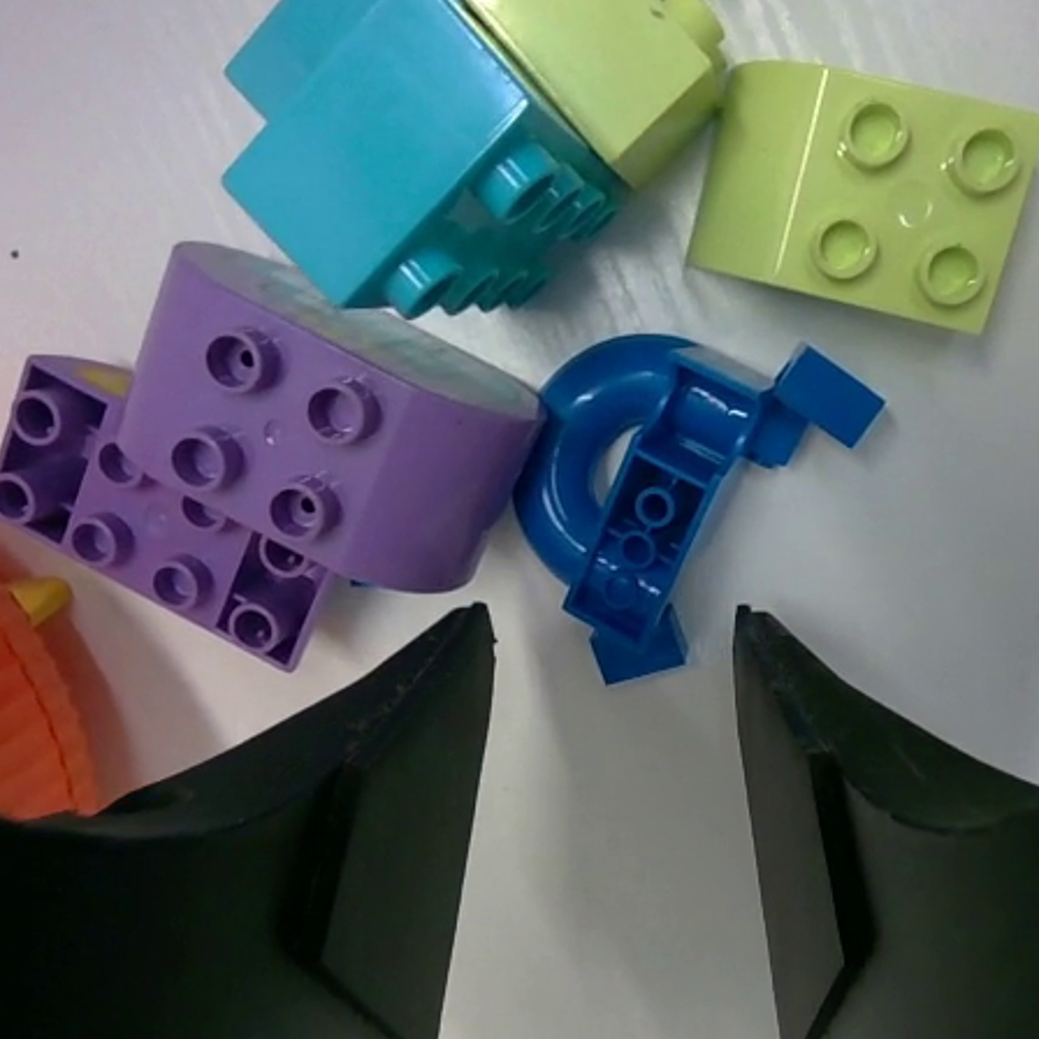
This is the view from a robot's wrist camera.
Q1. If you numbered the long purple brick at 346,434 and the yellow-green brick at 861,191 from left to right, which would get number 1: the yellow-green brick at 861,191 or the long purple brick at 346,434?
A1. the long purple brick

Q2. To list the yellow-green brick at 861,191 after the long purple brick at 346,434 when naming things across the image from one edge to the other, which edge, left or right, do you begin at?
A2. left

